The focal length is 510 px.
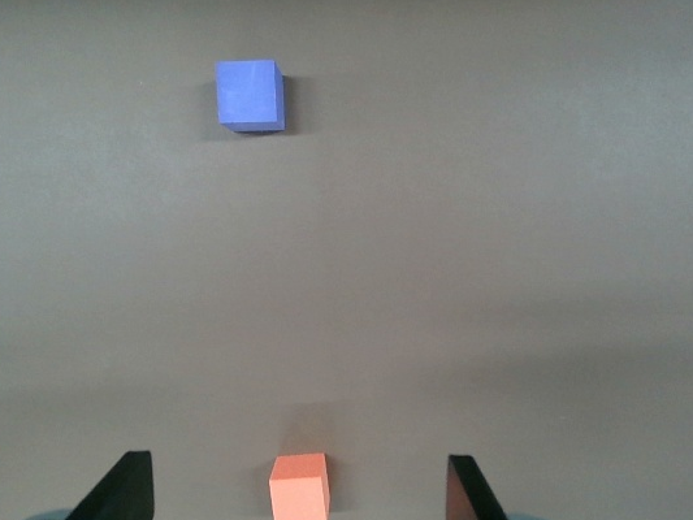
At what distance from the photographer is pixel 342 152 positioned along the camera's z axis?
57.5 centimetres

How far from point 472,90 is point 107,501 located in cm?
54.9

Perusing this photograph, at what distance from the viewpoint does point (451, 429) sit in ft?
2.003

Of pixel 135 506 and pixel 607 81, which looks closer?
pixel 135 506

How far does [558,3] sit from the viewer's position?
0.557 m

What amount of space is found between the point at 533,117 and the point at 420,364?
310 millimetres

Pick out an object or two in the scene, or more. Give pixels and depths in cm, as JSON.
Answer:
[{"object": "orange block", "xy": [300, 501], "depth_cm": 56.2}]

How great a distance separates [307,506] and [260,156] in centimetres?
40.4

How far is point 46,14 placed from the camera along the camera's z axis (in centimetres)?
56.0

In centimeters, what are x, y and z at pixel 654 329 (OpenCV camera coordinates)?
(36.5, 8.3, 59.5)

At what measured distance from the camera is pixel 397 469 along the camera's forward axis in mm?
617

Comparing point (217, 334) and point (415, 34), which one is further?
point (217, 334)

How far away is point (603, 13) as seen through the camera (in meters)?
0.557

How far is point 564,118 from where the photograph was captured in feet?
1.869

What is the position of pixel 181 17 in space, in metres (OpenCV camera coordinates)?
(-0.183, -0.268, 0.560)

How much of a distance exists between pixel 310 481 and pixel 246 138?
39.7 cm

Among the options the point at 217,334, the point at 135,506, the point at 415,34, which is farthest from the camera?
the point at 217,334

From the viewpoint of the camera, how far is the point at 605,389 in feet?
1.979
